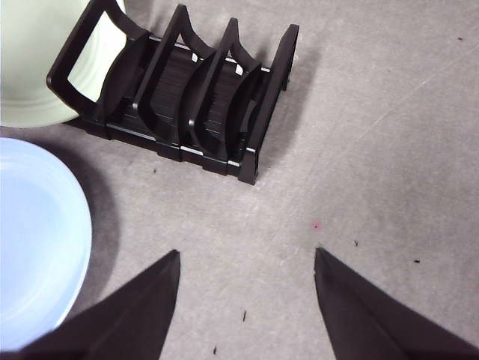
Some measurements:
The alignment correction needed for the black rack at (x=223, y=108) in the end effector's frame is 2.2 cm left and 1.7 cm up.
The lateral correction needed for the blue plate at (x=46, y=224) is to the left.
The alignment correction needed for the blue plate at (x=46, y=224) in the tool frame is 17.6 cm left and 7.4 cm down.
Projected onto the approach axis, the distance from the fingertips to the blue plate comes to 16.1 cm.
